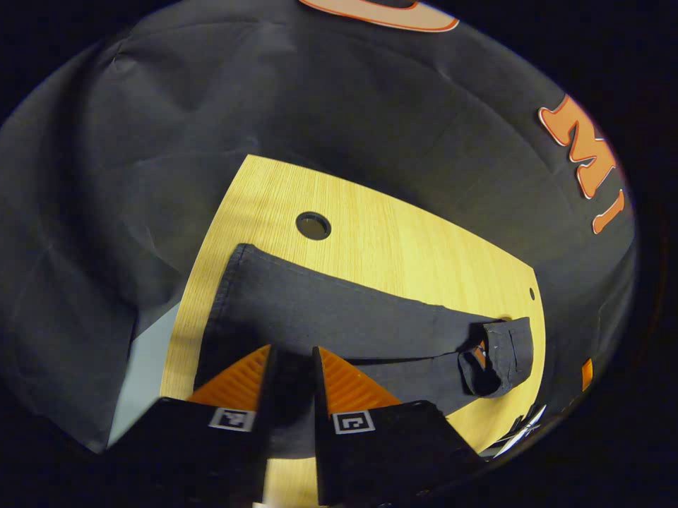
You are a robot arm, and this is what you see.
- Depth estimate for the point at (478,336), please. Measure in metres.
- 0.362 metres
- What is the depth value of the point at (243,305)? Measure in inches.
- 9.2 inches
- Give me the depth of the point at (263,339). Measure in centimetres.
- 22.1 centimetres
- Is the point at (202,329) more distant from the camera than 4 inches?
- yes
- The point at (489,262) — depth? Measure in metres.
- 0.561 metres
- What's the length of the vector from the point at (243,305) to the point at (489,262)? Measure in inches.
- 25.5 inches
